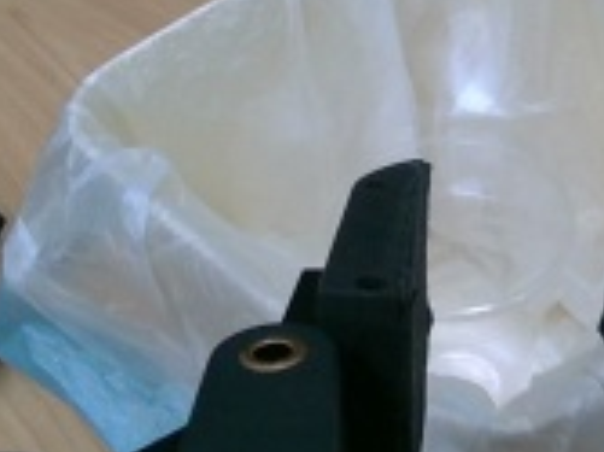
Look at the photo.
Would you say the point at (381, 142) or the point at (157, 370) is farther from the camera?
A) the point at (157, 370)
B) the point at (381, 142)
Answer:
B
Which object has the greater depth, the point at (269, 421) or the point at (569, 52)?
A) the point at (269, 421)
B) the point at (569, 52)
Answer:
B
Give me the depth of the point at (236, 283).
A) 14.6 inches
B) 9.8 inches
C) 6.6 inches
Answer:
C
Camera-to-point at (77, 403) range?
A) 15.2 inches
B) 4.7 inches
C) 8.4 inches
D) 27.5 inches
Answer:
C
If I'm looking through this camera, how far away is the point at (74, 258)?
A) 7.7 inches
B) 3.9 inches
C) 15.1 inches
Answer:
A
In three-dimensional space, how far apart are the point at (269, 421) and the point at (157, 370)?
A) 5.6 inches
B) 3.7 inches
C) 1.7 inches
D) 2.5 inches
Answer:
A
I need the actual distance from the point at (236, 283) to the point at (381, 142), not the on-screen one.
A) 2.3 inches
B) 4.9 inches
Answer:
B
